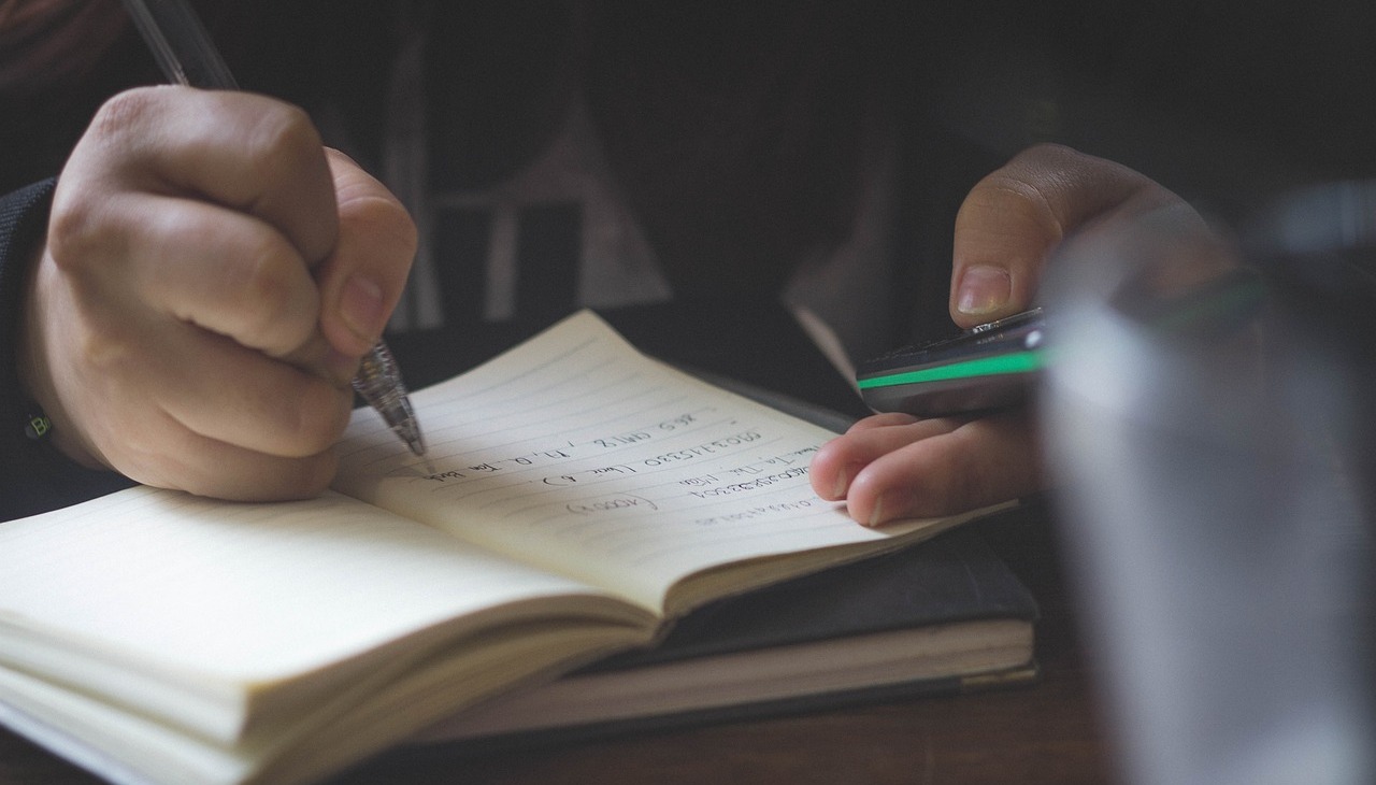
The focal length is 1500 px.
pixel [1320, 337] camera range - 28 cm.
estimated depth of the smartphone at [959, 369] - 43 cm.
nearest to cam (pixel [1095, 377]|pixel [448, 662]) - Pixel [1095, 377].
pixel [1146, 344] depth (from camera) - 28 cm.
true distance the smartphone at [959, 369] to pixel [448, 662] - 17 cm.
